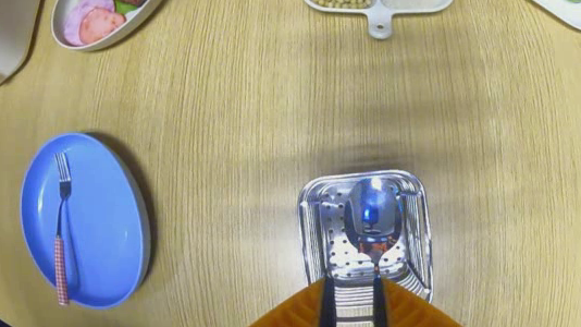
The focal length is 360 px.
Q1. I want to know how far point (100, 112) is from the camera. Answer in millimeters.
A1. 359

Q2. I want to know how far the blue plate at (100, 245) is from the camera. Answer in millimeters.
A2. 333

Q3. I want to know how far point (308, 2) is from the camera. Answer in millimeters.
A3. 300

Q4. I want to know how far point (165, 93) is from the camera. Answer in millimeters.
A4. 341

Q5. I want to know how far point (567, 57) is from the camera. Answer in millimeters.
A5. 253

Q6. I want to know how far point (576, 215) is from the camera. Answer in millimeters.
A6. 239

